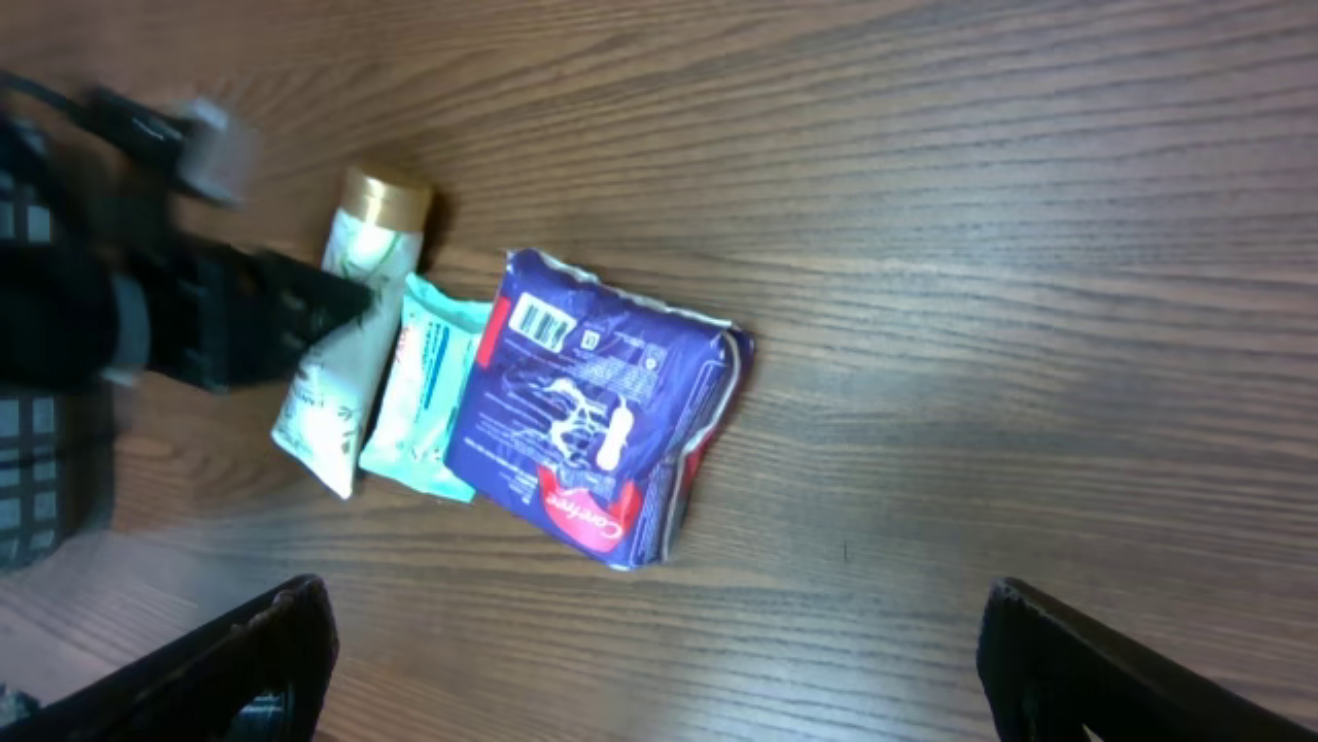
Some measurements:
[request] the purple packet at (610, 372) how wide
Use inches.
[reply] 5.0 in
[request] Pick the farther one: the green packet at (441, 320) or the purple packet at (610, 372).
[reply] the green packet
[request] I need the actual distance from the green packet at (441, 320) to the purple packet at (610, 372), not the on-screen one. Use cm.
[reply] 13.0 cm
